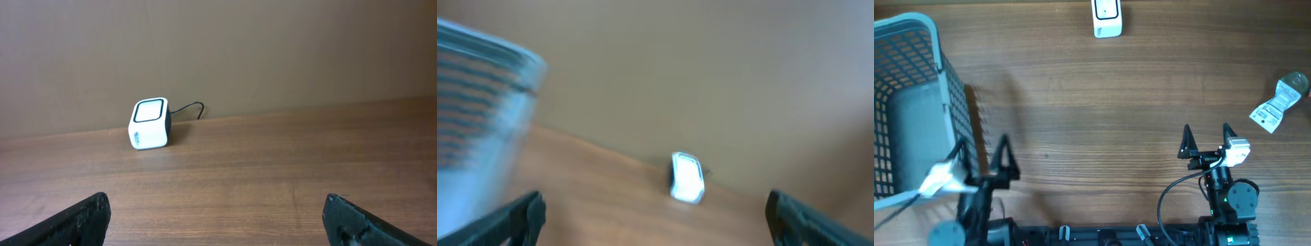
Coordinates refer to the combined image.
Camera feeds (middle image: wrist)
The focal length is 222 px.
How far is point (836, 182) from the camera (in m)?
0.887
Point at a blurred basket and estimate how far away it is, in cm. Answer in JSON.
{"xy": [478, 102], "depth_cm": 35.7}
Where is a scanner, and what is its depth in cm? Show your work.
Position in the image: (688, 177)
Opposite edges: (686, 153), (686, 201)
Span in pixels = 201 − 153 = 48 px
True span ≈ 14.6 cm
Depth = focal length × true span ÷ span in pixels = 222 × 14.6 ÷ 48 = 67.5 cm
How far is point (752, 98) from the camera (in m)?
0.714
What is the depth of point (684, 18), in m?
0.603
